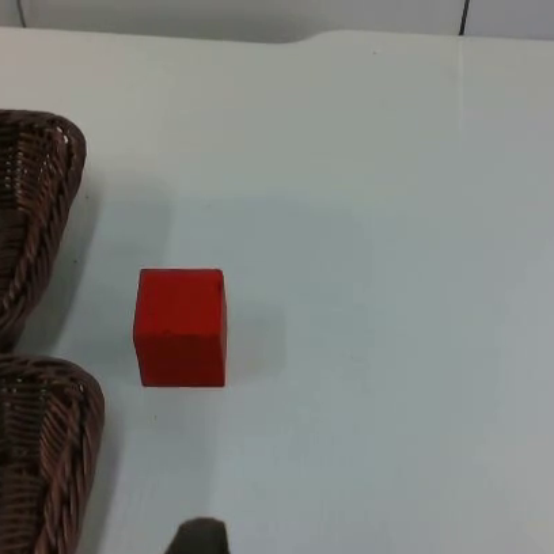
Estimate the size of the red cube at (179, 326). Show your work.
True size ≈ 6.7 cm
Opposite edges: (179, 269), (179, 386)
Size in the image = 386 - 269 = 117 px
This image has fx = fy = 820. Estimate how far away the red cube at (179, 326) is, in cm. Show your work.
Depth = focal length · true size / size in the image = 820 · 6.7 / 117 = 47.0 cm
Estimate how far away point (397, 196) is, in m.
0.59
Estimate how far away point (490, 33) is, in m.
0.73
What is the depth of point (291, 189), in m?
0.60
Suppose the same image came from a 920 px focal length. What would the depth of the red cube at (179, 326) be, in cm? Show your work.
Depth = focal length · true size / size in the image = 920 · 6.7 / 117 = 52.7 cm
